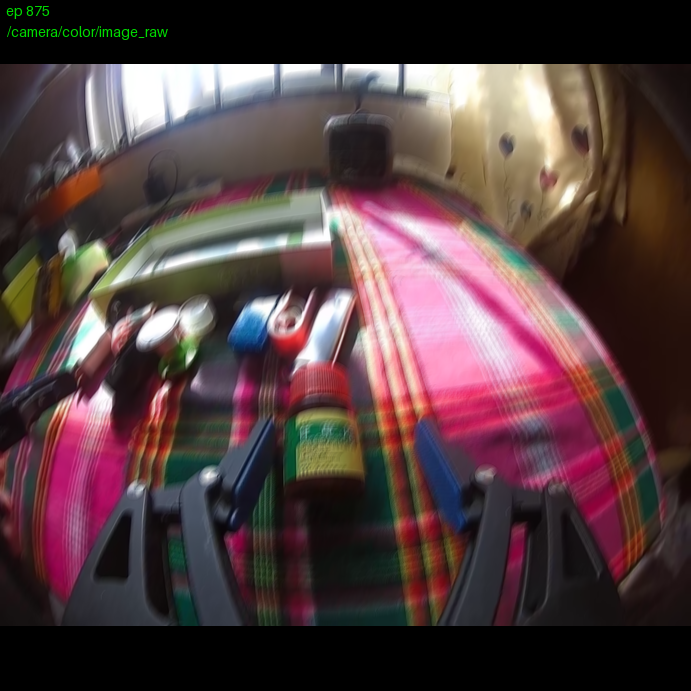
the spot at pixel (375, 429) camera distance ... 4.9 in
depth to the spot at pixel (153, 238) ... 10.3 in
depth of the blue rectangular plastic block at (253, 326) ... 6.0 in
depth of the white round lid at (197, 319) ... 6.3 in
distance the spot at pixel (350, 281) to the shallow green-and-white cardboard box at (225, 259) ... 3.8 in
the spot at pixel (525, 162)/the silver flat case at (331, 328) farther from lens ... the spot at pixel (525, 162)
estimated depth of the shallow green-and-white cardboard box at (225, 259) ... 6.7 in
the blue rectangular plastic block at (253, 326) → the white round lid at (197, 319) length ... 1.8 in
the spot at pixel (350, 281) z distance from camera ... 8.0 in
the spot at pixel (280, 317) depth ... 6.1 in
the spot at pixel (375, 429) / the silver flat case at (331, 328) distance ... 2.6 in
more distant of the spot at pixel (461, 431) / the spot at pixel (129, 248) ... the spot at pixel (129, 248)
